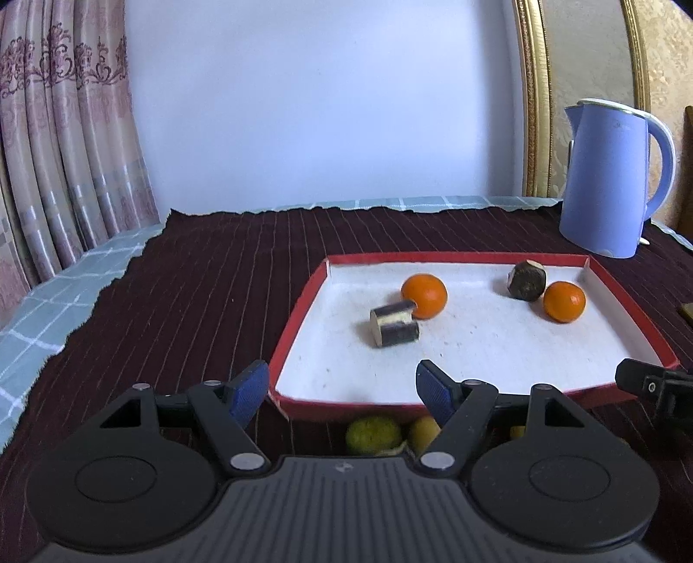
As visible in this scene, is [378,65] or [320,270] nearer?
[320,270]

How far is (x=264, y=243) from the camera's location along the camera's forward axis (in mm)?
490

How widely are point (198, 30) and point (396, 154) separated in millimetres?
746

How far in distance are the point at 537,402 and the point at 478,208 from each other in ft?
1.68

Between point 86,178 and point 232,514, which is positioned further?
point 86,178

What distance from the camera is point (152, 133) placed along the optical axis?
0.89 metres

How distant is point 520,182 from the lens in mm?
715

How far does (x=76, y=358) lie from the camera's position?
0.896 feet

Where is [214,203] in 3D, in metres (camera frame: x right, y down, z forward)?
(-0.432, -0.282, 0.991)

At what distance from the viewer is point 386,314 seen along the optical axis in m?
0.25

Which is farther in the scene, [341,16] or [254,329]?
[341,16]

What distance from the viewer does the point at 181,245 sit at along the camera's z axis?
1.741 feet

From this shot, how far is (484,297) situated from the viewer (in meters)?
0.31

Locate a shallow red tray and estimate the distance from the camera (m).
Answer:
(346, 361), 0.257 m

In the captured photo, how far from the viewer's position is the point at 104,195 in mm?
836

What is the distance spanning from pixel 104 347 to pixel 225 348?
164 mm

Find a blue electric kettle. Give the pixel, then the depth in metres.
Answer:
[606, 178], 0.331 metres

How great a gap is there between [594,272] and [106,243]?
966 mm

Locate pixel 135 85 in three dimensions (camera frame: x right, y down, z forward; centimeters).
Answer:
(-73.5, -71.7, 79.4)
